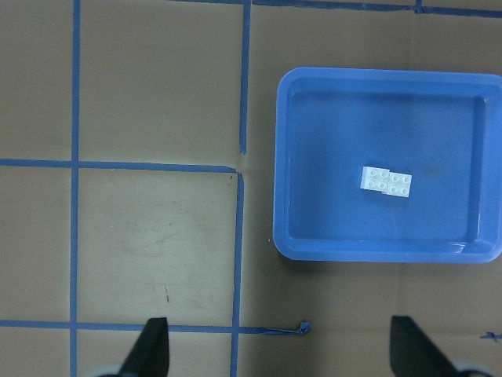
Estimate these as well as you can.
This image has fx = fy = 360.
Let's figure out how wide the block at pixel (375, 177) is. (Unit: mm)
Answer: 37 mm
